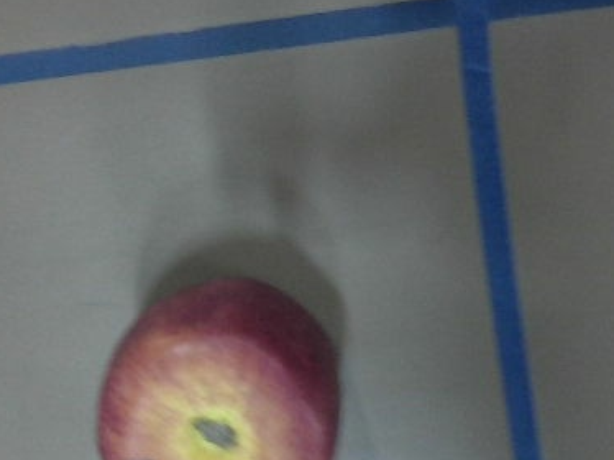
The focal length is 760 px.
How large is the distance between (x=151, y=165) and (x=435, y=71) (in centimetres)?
9.3

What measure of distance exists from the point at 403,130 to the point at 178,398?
0.106 metres

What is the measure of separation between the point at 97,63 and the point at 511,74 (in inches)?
5.06

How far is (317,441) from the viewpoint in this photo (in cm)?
23.7

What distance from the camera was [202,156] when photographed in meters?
0.239

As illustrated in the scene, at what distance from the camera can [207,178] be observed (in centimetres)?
24.0

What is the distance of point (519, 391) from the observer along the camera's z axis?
0.248 metres

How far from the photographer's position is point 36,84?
0.242 meters

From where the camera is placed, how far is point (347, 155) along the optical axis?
23.4 cm

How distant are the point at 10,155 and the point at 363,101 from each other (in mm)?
114

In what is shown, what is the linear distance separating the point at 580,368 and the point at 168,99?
15.6cm

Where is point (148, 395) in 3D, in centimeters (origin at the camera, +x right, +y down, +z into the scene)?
(-4.8, 5.0, 23.5)

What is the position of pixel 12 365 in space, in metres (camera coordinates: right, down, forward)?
(-0.098, 0.045, 0.259)

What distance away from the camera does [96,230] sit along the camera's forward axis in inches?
9.76

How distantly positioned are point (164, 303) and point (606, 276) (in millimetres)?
140

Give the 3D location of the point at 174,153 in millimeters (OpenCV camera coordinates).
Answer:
(-42, -24, 240)

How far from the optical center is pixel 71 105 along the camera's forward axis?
0.242 metres

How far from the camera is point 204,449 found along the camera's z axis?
231 mm
